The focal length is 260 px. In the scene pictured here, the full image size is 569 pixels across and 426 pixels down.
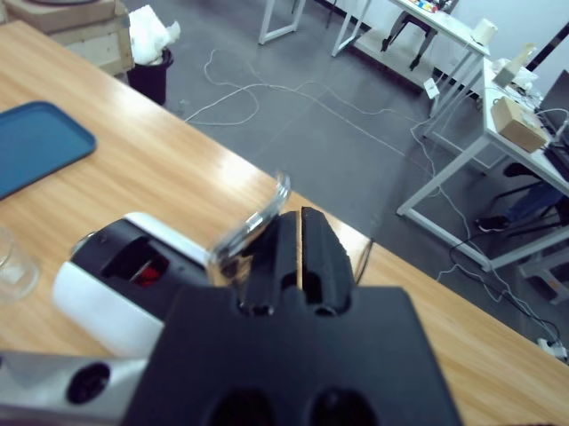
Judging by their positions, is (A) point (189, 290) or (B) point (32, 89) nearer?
(A) point (189, 290)

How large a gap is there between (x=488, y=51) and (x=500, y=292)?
6.661 feet

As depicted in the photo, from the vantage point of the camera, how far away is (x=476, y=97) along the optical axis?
125.80 inches

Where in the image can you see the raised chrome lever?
[256, 221]

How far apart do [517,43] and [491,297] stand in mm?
2994

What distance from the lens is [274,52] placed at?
244.7cm

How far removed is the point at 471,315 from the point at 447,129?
269.9 centimetres

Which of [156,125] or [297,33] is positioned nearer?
[156,125]

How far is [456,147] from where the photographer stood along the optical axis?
99.30 inches

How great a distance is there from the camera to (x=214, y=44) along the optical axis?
7.195ft

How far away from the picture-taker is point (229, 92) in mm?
1910

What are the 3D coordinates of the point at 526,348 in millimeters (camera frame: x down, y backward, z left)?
(272, -571, -520)

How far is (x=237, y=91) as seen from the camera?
76.63 inches

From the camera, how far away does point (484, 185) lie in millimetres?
2407

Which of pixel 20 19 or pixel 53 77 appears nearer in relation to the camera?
pixel 53 77

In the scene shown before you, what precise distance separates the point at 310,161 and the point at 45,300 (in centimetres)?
161.5

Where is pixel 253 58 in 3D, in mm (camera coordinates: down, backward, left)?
(-1452, -2276, 330)

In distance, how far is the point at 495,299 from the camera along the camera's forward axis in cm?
166.5
